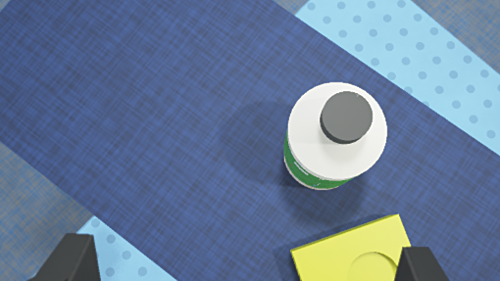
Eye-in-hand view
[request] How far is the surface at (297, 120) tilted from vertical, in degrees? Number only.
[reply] 37
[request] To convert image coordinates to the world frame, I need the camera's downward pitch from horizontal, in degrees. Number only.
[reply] 79
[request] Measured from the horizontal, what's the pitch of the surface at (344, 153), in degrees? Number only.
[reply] 53
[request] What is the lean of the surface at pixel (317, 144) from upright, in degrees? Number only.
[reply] 37
